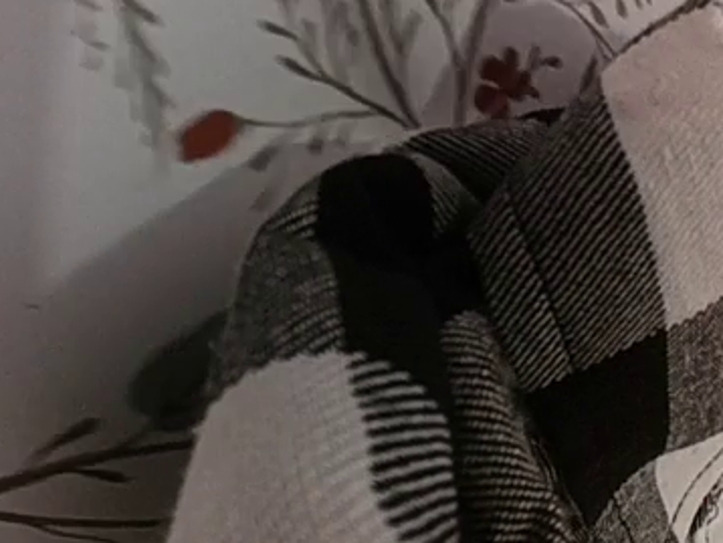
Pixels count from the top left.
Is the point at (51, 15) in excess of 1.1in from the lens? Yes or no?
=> Yes
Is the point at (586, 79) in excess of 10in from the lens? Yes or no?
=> No
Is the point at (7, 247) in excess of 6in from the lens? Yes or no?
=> No
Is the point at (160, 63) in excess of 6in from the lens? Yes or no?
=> No
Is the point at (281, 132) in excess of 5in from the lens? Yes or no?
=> No
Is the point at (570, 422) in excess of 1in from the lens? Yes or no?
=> Yes
